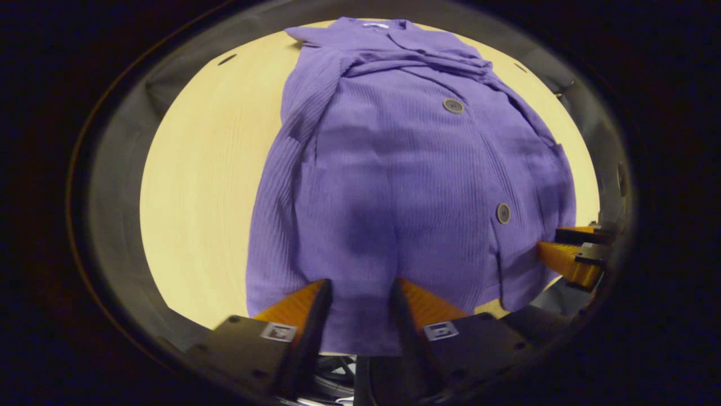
Prompt: Is the pale wooden table seen at (208, 169) nearer the camera than the purple garment seen at (405, 169), or is it the reverse?
Response: purple garment

Prompt: what depth is pixel (212, 146) at
(Unit: cm) A rough figure will do. Leave out the unit.
Response: 18

Prompt: Nearer to camera: pixel (345, 177), or pixel (237, 125)?
Response: pixel (345, 177)

Prompt: What's the range from the camera to pixel (240, 292) in cm? A rough figure will do. Leave out the unit.
Response: 16

Prompt: how far away is pixel (424, 122) from the camera in this shot
(Unit: cm) A rough figure will do. Leave out the unit.
Response: 14

Prompt: How far off is pixel (422, 181) from whoever took this picture in cm? A rough figure will do. Leave out the unit.
Response: 14

